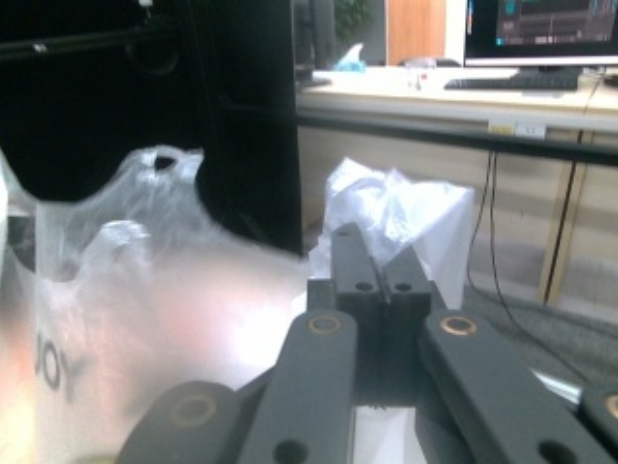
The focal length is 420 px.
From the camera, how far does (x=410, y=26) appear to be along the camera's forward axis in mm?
3696

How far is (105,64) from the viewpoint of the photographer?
54.16 inches

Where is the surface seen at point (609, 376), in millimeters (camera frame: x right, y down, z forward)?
(919, 441, 1234)

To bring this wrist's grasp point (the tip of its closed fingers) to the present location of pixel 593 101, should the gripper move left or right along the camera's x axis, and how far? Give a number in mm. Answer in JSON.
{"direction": "right", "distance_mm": 816}

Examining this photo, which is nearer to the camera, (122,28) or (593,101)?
(593,101)

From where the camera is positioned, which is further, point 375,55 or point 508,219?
point 375,55

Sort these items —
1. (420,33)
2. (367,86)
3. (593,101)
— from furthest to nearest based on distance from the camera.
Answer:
(420,33) → (367,86) → (593,101)

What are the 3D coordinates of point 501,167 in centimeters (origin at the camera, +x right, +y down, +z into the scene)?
(64.2, -21.6, 136.9)

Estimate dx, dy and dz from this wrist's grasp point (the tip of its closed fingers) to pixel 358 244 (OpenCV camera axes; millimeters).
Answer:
(-1, -3, 0)

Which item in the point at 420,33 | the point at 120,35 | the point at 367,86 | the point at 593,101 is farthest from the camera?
the point at 420,33

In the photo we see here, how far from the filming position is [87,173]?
4.608 feet

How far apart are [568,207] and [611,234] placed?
149 millimetres

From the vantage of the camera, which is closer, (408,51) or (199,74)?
(199,74)

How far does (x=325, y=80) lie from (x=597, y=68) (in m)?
1.02

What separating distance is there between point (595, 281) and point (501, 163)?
570mm

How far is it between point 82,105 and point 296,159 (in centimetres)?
69.8

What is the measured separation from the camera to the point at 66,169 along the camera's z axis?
1.35 meters

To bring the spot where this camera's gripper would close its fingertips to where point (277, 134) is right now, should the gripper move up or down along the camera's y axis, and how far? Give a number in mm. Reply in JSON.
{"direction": "up", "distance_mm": 351}

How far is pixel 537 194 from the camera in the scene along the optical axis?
4.410 feet

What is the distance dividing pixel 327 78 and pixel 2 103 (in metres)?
1.20

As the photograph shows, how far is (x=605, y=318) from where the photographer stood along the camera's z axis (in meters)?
1.43

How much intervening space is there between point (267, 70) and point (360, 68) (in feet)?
2.14

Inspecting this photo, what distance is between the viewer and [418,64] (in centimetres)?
174.7

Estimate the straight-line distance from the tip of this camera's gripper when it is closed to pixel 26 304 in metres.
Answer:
0.23

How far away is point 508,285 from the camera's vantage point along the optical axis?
5.193 feet

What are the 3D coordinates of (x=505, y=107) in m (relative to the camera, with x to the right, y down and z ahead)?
(0.606, -0.384, 1.264)

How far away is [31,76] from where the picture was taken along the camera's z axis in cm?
121.4
